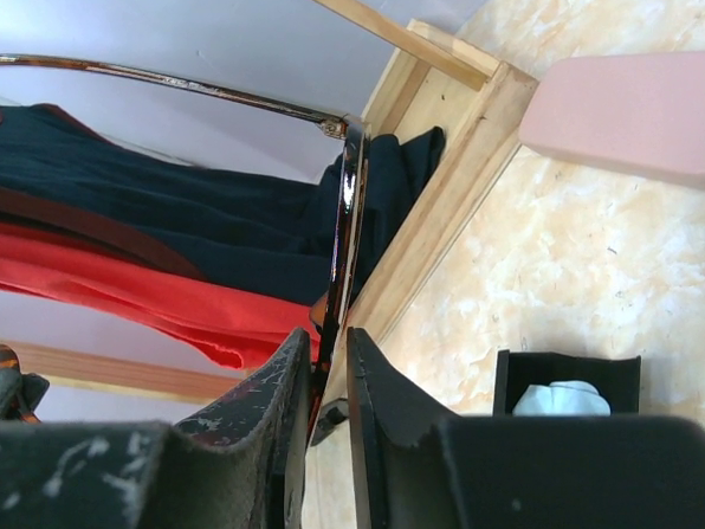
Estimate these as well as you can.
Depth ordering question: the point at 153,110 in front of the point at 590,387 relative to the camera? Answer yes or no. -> No.
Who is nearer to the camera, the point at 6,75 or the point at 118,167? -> The point at 118,167.
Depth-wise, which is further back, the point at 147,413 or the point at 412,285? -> The point at 147,413.
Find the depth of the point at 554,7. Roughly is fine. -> 42 cm.
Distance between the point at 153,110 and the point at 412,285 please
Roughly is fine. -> 52 cm.
